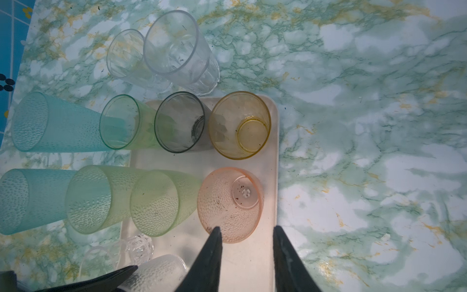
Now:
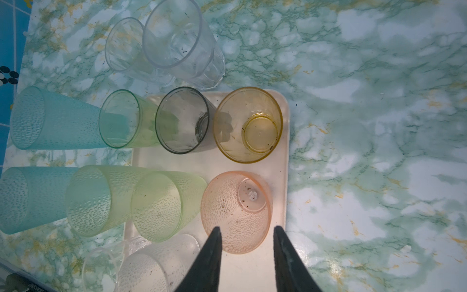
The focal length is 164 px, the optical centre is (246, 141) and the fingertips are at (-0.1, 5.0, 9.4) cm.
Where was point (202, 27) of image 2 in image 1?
[199, 38]
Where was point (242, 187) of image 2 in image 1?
[235, 186]
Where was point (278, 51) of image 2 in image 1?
[268, 60]
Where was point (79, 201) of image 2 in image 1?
[78, 201]
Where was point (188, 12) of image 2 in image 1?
[185, 25]
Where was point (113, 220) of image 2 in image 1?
[113, 217]
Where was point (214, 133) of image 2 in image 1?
[210, 134]
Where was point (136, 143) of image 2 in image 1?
[135, 145]
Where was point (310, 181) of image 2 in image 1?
[299, 177]
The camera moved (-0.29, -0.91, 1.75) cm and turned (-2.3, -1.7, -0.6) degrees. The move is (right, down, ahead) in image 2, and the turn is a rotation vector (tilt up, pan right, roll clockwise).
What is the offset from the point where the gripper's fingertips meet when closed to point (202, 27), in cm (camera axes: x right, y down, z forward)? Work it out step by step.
Match in image 1: (199, 38)
Lens distortion: small
Corrected for the turn = (199, 38) rotated by (2.3, 1.7, 0.6) degrees = (204, 29)
Parallax in x = 204 - 202 = 2 px, too small to triangulate
Depth by eye ~ 18.3 cm
Right of the camera ~ -4.9 cm
Down from the camera ~ -11.9 cm
From the fingertips = (right, down, depth) - fingertips = (-4.9, -11.9, 18.3) - (-0.1, 5.0, 9.4) = (-4.8, -16.9, 8.9) cm
Between the fingers? no
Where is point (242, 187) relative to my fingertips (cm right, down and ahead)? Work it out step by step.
Match in image 1: (235, 186)
Lens distortion: small
Corrected for the turn = (235, 186) rotated by (2.3, 1.7, 0.6) degrees = (240, 179)
Parallax in y = 179 - 187 = -8 px, too small to triangulate
Depth by eye ~ 23.8 cm
Right of the camera ~ -0.6 cm
Down from the camera ~ 6.3 cm
From the fingertips = (right, down, depth) - fingertips = (-0.6, 6.3, 23.8) - (-0.1, 5.0, 9.4) = (-0.5, 1.3, 14.4) cm
Between the fingers? no
